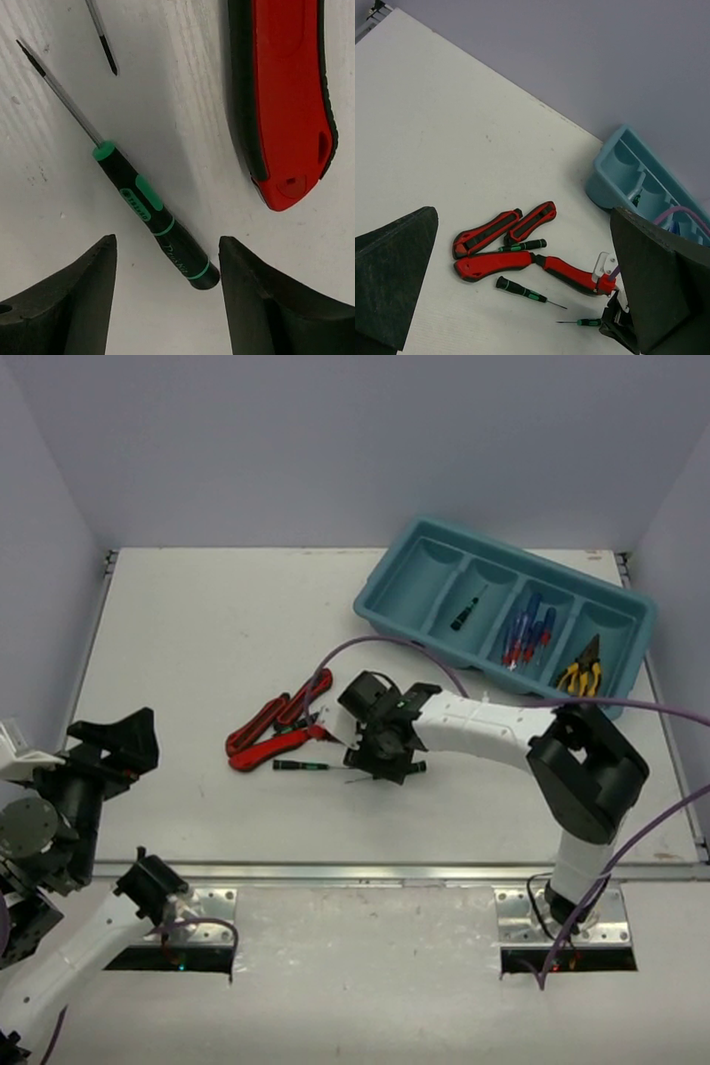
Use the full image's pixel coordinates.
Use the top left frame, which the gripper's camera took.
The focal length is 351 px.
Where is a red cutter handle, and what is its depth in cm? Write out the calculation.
Pixel: (287, 80)
Endpoints: (237, 93), (326, 86)
Apparent size = sqrt((326 - 237)^2 + (93 - 86)^2) = 89 px
Real size: about 3.3 cm
Depth = focal length * real size / apparent size = 351 * 3.3 / 89 = 13.0 cm
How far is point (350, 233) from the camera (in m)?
0.212
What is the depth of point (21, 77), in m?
0.126
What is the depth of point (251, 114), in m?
0.134
